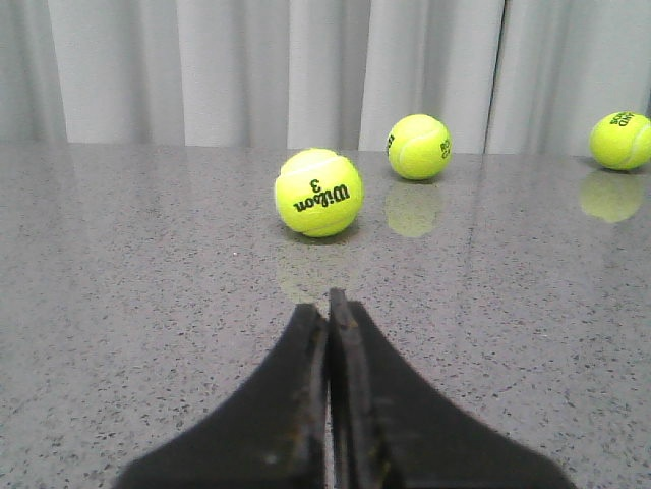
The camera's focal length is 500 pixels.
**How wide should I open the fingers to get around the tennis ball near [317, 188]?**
2.7 inches

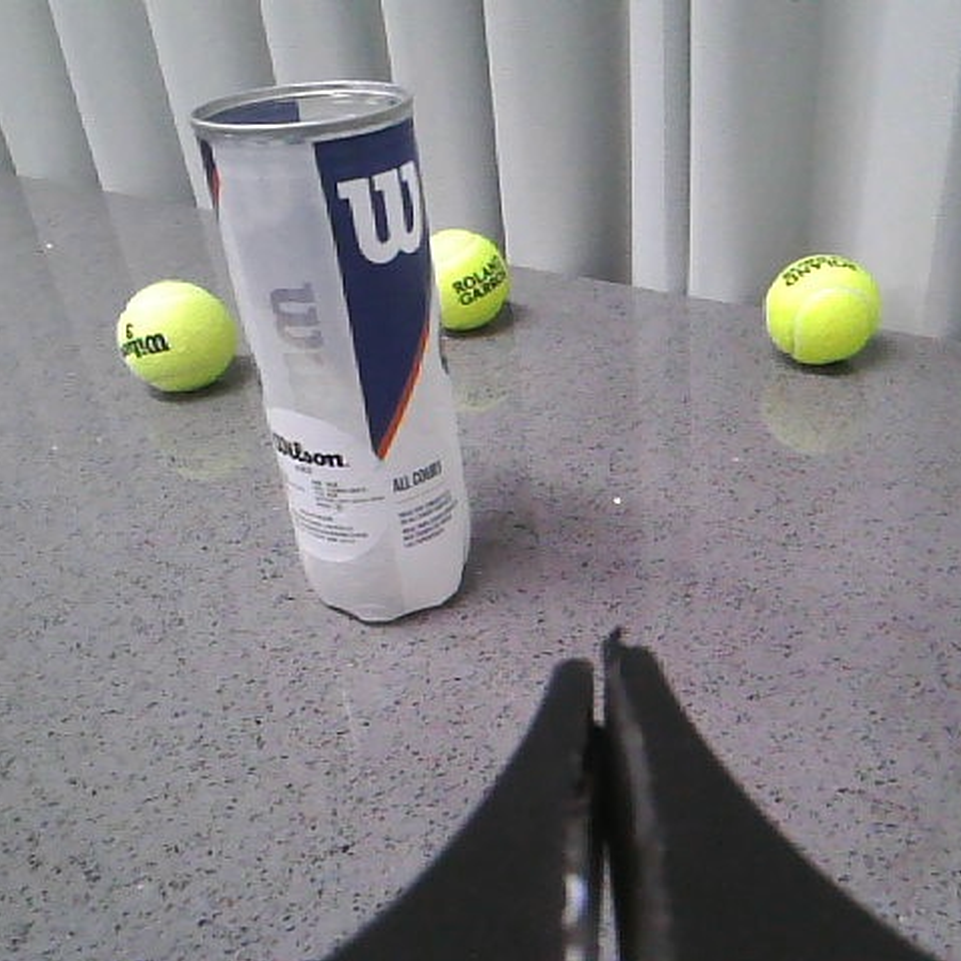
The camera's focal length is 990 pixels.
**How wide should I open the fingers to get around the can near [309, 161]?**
2.6 inches

